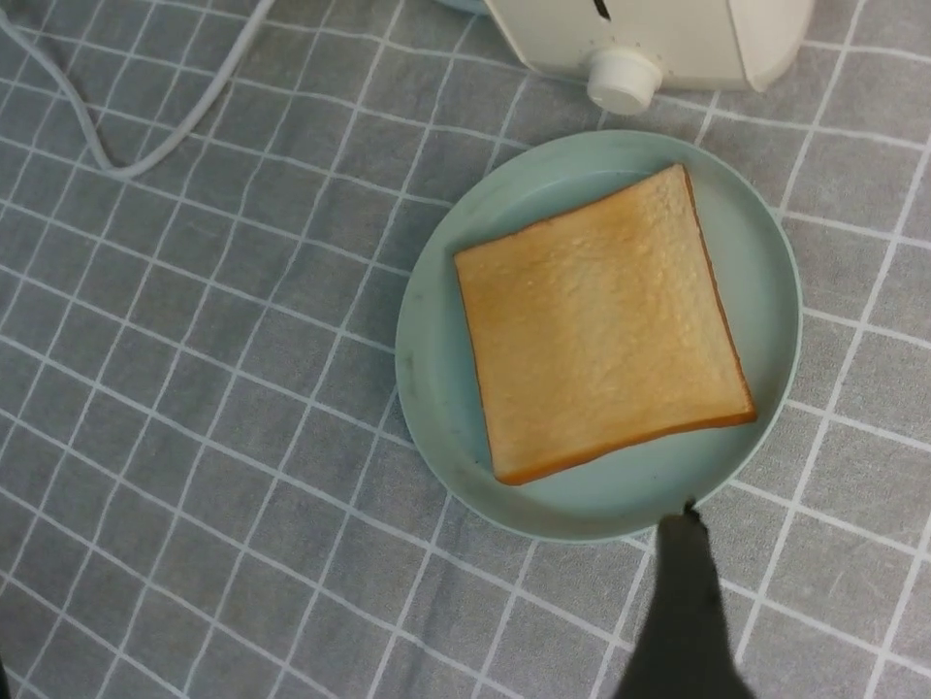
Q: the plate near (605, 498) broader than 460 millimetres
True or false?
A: False.
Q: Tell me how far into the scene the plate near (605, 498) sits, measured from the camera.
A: Around 0.382 metres.
